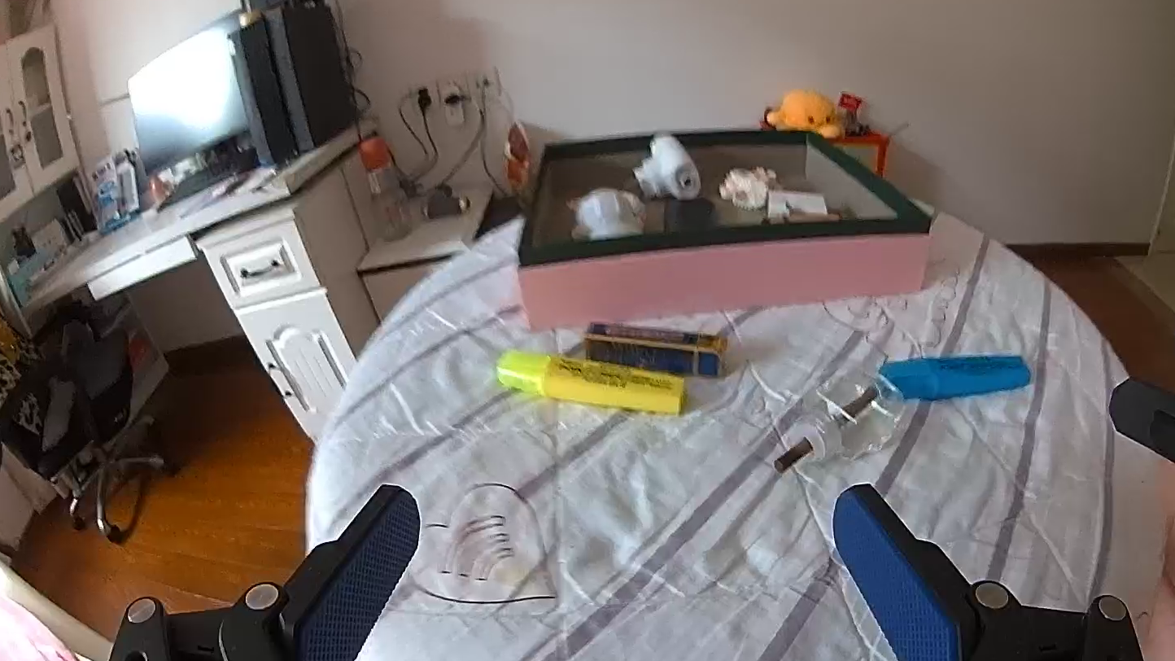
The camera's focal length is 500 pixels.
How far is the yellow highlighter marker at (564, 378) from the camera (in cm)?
27.0
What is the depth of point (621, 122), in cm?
128.9
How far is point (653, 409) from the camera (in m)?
0.248
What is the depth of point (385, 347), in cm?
31.5
